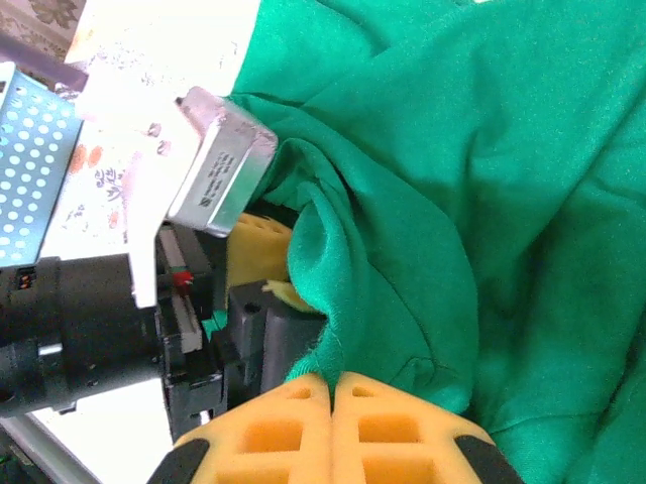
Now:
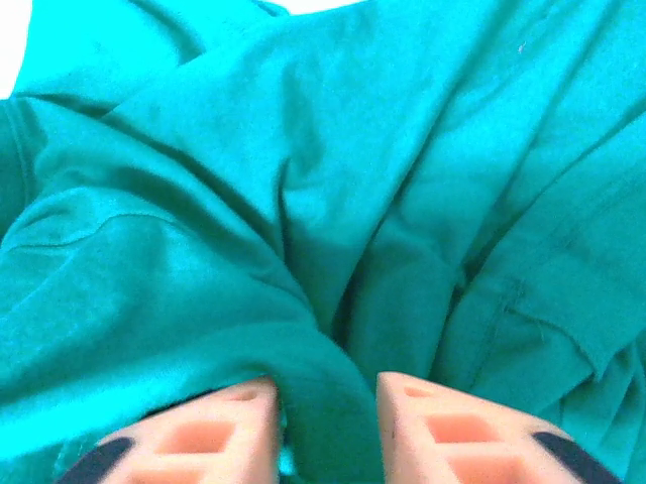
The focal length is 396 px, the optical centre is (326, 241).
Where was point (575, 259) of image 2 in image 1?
out of view
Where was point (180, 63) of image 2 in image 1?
[370, 56]
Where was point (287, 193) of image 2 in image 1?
[476, 158]
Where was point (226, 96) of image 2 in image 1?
[416, 77]
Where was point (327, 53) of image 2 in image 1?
[515, 33]
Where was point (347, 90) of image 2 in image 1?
[536, 65]
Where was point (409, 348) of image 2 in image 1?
[612, 302]
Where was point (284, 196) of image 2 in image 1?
[473, 162]
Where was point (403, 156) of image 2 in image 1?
[604, 119]
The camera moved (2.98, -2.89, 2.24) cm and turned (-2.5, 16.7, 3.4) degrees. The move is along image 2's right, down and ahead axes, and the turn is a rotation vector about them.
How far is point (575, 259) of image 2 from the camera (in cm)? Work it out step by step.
Match in image 1: out of view, so can't triangulate
Depth by eye ~ 14.2 cm
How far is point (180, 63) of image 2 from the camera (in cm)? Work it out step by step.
Match in image 1: (370, 56)
Lens distortion: small
With the camera's turn undone = (370, 56) rotated by (2.5, -16.7, -3.4) degrees = (241, 33)
Shift in x = 241 - 180 = 61 px
Pixels from centre = 241 - 326 = -85 px
Depth = (focal length * move right - pixels from centre * move ahead) / shift = (396 * 2.98 - (-85) * 2.24) / 61 = (1180.08 - (-190.4)) / 61 = 1370.48 / 61 = 22.5 cm
